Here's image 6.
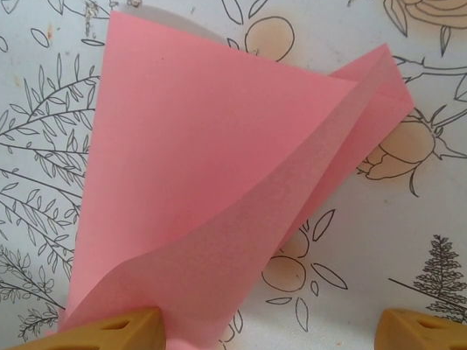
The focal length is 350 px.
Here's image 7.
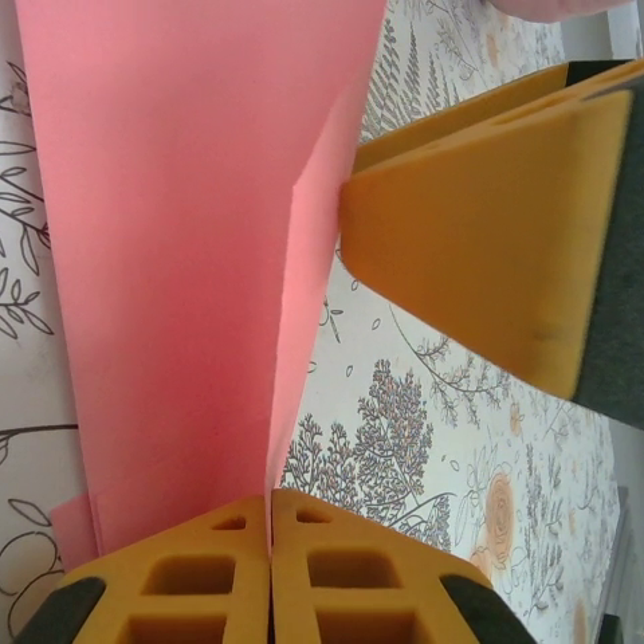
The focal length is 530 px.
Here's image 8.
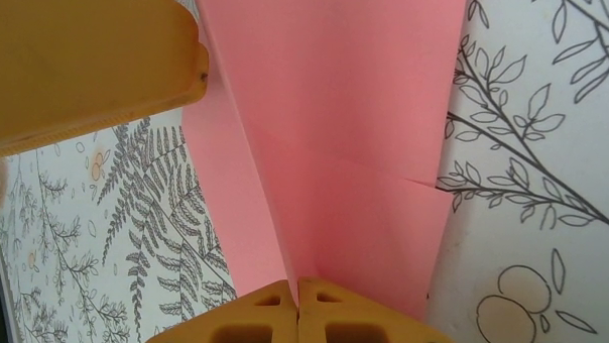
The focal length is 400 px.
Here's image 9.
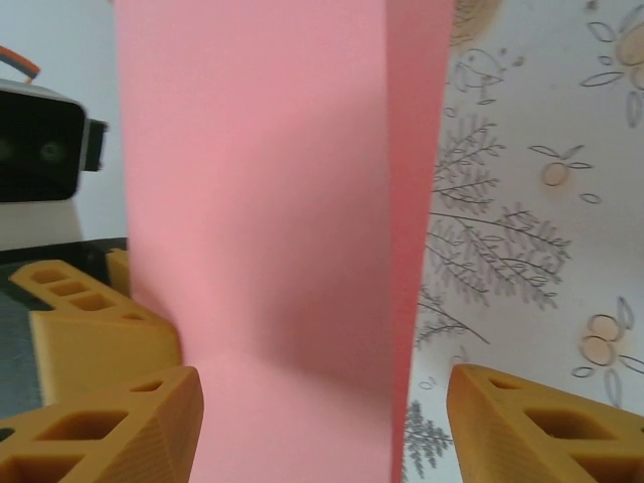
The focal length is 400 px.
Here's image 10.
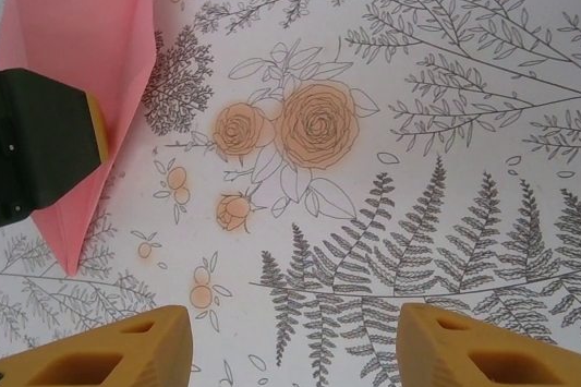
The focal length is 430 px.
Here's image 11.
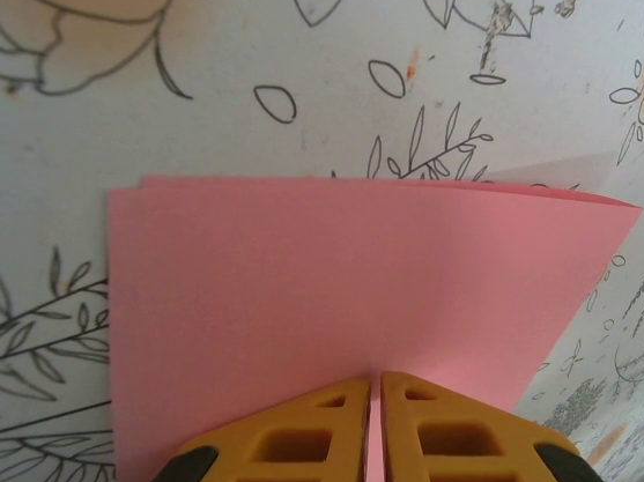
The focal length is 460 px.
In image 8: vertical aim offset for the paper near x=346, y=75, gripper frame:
0.046 meters up
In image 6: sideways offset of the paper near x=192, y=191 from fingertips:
0.022 meters left
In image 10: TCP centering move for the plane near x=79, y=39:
0.121 meters left, then 0.031 meters up
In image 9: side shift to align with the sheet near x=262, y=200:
0.015 meters left
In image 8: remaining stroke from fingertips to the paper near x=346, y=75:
0.028 meters
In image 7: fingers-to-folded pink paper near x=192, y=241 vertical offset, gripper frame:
0.047 meters up
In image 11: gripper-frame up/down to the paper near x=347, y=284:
0.033 meters up
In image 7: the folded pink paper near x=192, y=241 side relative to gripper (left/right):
left
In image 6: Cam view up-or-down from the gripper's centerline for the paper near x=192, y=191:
up
